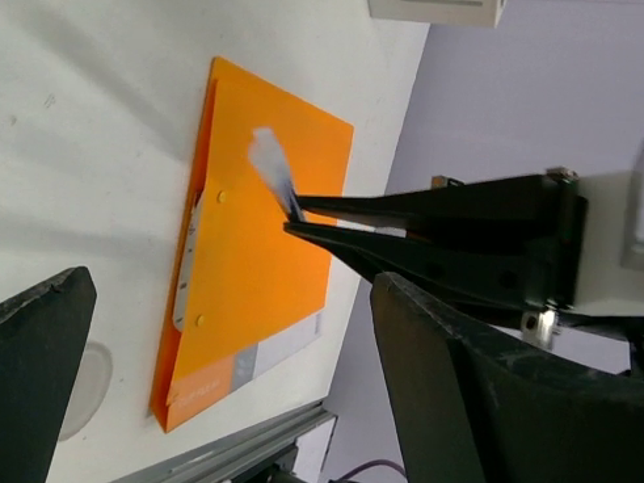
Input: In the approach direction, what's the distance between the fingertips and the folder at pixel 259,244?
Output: 170 mm
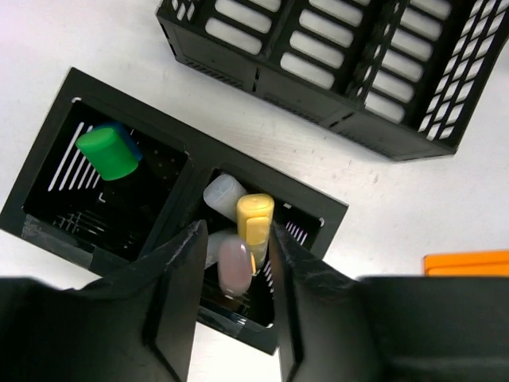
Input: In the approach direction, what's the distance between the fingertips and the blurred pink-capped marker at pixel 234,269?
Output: 6 mm
